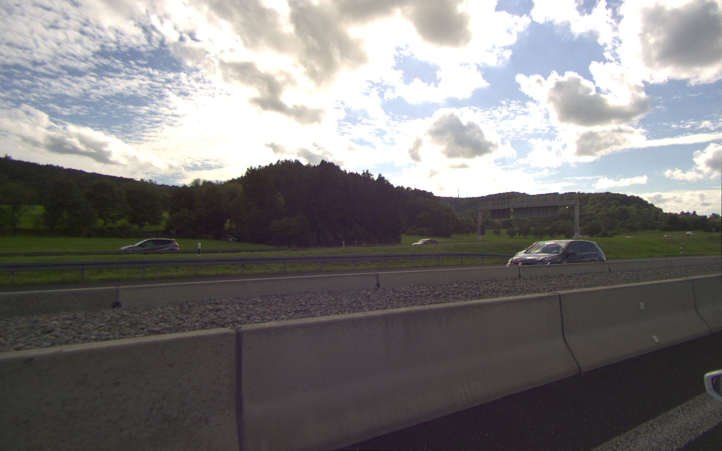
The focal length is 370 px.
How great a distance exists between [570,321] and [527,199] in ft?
232

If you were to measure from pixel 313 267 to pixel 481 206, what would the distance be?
64.2 m

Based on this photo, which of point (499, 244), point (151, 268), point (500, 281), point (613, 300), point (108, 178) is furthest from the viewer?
point (108, 178)

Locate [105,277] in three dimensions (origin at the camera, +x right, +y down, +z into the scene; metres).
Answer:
(-10.08, 1.85, 14.46)

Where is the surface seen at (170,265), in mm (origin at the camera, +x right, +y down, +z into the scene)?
(-9936, 1871, 19058)

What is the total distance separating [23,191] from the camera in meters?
58.4

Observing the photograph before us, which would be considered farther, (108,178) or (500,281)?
(108,178)

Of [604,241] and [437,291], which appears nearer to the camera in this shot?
[437,291]

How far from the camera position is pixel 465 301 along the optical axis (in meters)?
4.57

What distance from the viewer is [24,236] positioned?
51465 mm

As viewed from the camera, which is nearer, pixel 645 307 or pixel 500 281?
pixel 645 307

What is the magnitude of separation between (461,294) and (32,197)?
79012mm

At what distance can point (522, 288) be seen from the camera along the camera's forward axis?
5621 millimetres

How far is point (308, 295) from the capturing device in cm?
483

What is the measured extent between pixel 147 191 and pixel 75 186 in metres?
16.2

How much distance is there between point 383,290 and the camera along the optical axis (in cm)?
524

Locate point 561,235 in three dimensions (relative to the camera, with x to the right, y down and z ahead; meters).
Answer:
(26.41, 0.95, 49.33)

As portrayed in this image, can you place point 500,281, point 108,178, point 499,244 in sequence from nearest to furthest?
point 500,281 < point 499,244 < point 108,178

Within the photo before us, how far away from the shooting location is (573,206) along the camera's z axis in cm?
6213

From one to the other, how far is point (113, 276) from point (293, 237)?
59631 mm

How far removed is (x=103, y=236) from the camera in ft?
189

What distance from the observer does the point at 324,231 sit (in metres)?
80.0

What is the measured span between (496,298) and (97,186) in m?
83.9
